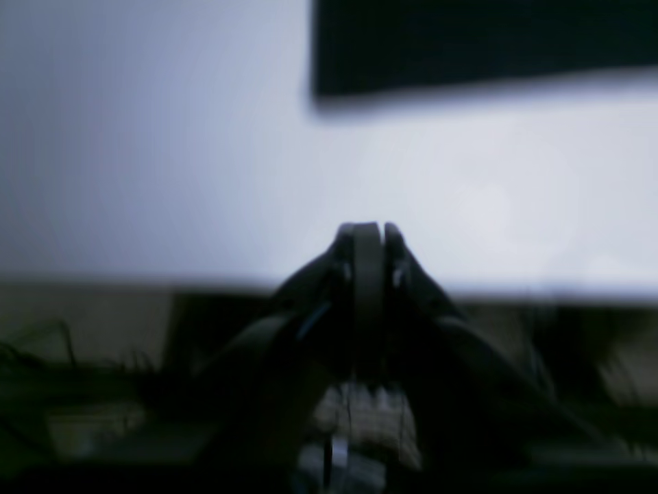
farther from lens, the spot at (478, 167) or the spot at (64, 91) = The spot at (64, 91).
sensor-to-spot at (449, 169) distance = 211 millimetres.
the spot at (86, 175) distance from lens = 287 millimetres.
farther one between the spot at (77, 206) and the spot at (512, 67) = The spot at (77, 206).
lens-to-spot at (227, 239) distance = 238 millimetres.
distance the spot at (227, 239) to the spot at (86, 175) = 131 millimetres.
